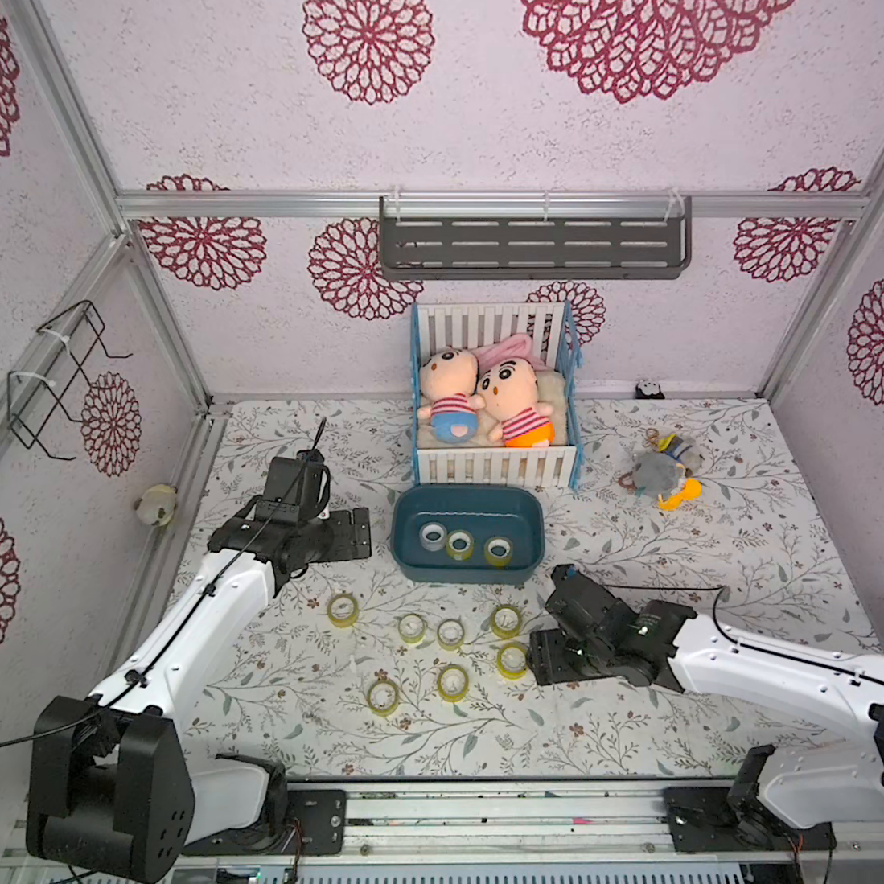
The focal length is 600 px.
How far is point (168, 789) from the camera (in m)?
0.425
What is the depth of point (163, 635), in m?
0.486
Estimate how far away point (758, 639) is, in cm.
54.2
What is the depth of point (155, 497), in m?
1.052
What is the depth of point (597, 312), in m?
1.152
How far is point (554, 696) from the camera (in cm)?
86.1
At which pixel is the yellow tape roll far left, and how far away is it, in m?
(343, 610), 0.945 m
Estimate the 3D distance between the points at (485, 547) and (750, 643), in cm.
50.6
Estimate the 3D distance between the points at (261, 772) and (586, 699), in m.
0.451
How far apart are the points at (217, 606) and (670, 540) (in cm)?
77.2
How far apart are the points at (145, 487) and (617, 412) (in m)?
0.910
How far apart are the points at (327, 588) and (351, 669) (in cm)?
14.2
